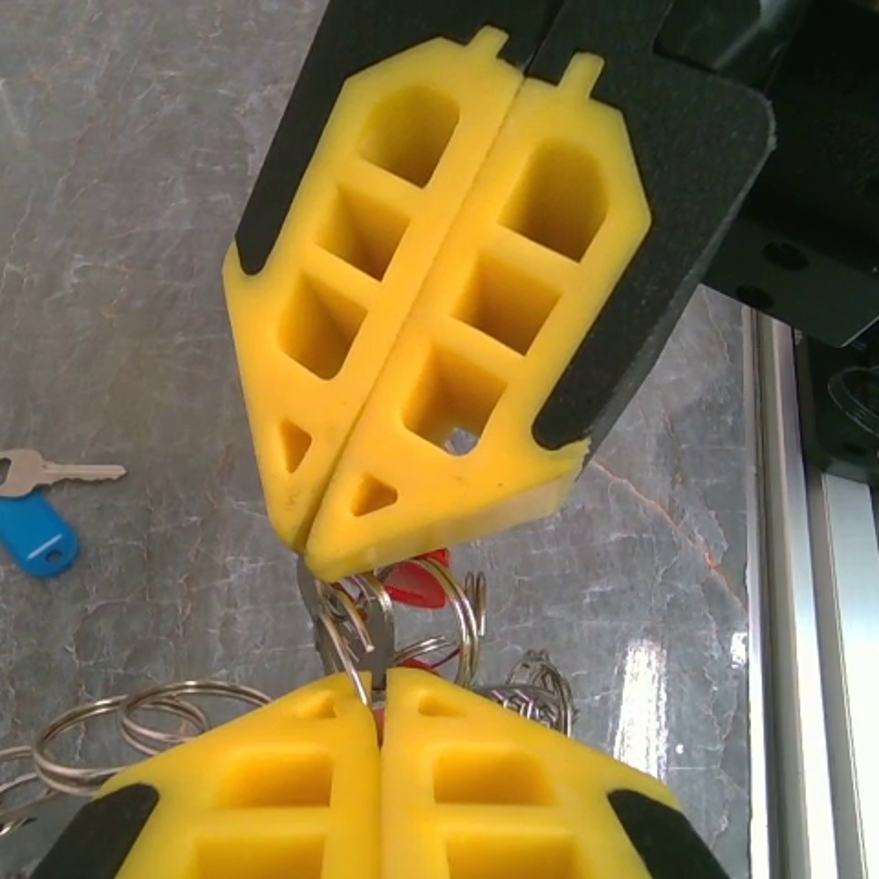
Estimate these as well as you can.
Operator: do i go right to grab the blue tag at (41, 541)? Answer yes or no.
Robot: No.
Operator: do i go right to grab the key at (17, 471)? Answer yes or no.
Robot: No.
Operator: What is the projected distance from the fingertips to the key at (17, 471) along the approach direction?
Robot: Estimated 17.9 cm.
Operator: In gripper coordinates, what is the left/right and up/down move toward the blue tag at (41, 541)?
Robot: Move 12.6 cm left and 7.7 cm down.
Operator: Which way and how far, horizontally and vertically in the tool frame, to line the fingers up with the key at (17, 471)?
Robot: Move the gripper 14.4 cm left and 6.2 cm down.
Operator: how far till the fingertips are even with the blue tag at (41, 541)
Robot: Around 15.2 cm forward.
